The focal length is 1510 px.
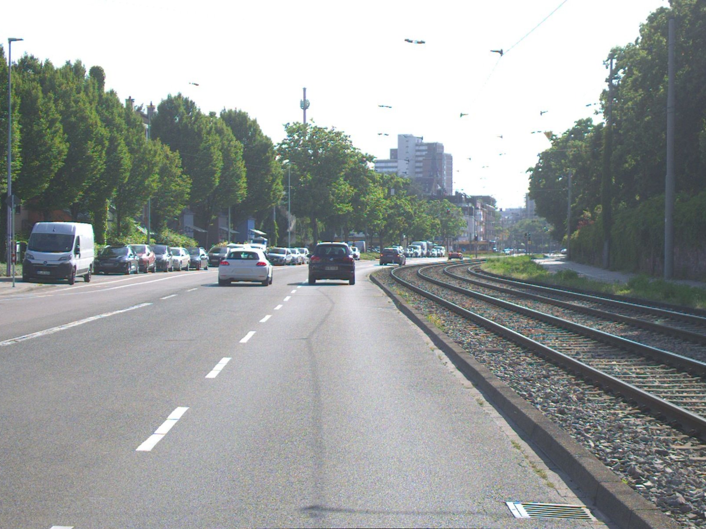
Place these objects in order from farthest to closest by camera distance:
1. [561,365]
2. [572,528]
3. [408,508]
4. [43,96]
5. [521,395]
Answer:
[43,96] > [561,365] > [521,395] > [408,508] > [572,528]

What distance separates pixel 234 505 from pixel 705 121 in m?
57.1

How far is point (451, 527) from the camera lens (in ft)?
27.8

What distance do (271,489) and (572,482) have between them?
2071 mm

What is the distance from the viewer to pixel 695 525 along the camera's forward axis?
8305mm

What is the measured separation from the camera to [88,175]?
79.1 m

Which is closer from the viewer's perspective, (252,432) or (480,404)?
(252,432)

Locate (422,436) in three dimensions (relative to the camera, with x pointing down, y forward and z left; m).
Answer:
(1.39, 12.33, -0.56)

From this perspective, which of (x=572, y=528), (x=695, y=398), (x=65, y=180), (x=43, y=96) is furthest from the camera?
(x=65, y=180)

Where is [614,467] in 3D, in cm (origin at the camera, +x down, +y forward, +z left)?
(134, 1004, -174)

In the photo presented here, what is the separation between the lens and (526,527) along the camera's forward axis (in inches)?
329

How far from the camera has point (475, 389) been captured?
16296 millimetres

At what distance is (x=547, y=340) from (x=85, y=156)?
55.9 meters

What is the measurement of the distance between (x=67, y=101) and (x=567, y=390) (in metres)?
57.5

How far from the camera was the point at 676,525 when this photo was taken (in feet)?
26.1

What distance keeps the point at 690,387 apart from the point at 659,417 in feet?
11.5

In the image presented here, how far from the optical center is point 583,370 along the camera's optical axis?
18.9m

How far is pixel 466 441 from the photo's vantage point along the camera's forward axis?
1196 centimetres

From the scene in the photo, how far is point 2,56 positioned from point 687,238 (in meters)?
29.9

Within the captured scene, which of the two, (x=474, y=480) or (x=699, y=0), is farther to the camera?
(x=699, y=0)

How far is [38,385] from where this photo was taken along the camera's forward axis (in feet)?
52.1

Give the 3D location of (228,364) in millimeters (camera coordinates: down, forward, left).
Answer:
(1238, 18806, 1545)

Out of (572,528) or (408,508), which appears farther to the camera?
(408,508)
